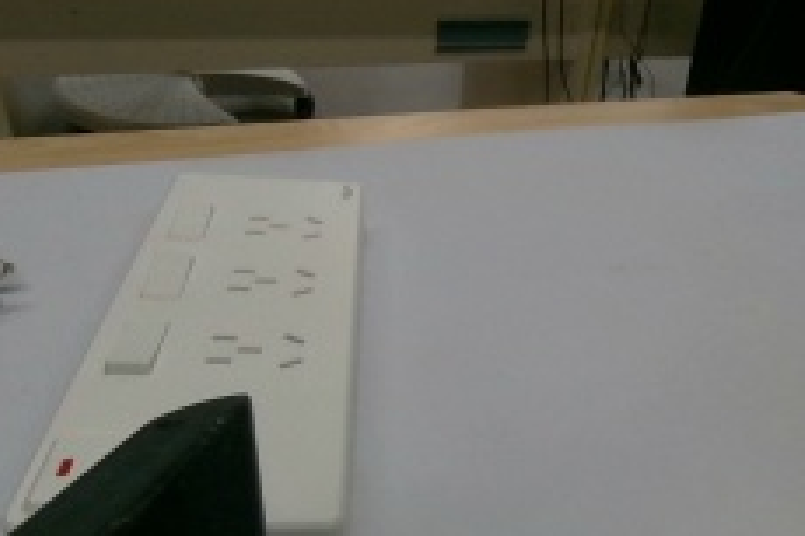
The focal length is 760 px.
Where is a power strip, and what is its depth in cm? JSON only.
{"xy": [229, 320], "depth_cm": 27.0}
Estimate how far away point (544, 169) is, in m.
0.469
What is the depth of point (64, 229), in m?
0.346
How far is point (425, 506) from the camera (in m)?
0.247
